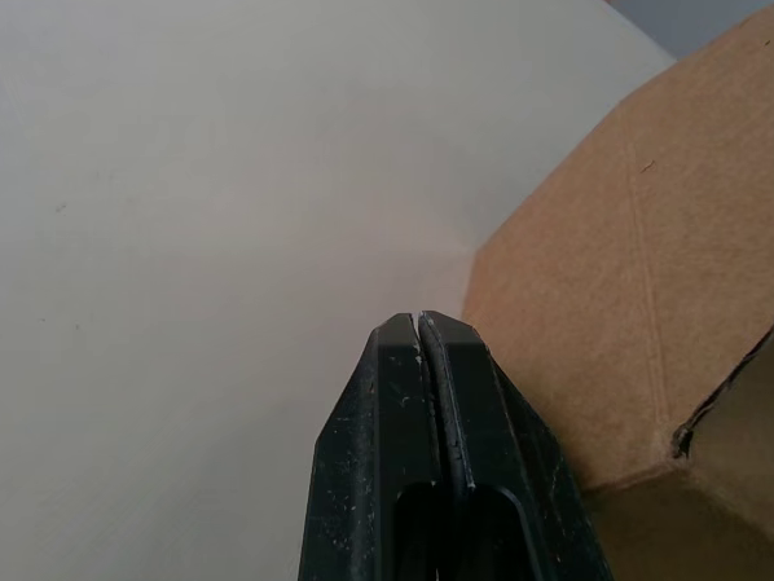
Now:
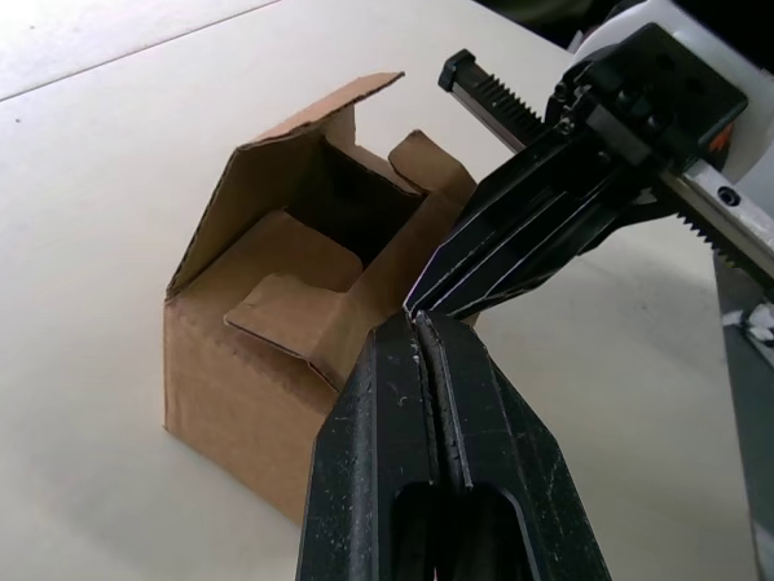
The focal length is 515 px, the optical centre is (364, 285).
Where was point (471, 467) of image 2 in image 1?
on the gripper
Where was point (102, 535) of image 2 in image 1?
out of view
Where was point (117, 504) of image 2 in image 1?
out of view
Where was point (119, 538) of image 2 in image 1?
out of view
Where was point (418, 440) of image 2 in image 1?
on the gripper
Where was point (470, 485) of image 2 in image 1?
on the gripper
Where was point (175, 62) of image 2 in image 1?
out of view
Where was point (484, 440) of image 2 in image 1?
on the gripper
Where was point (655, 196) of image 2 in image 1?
out of view
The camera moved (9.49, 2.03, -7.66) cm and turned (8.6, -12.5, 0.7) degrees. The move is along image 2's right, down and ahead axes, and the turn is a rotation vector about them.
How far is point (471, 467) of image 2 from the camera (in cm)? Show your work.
Match in image 1: it moves with the camera, so can't triangulate
Depth ≈ 5.7 cm
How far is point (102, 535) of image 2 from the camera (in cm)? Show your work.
Match in image 1: out of view, so can't triangulate
Depth ≈ 13.5 cm
